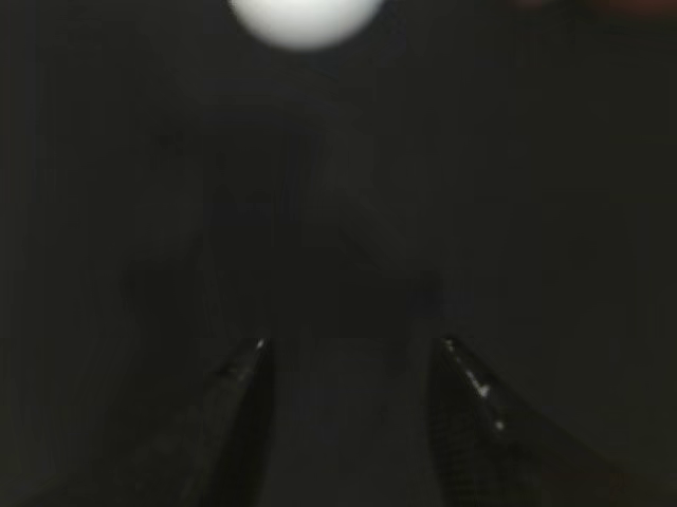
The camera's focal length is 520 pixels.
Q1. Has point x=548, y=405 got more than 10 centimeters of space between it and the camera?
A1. yes

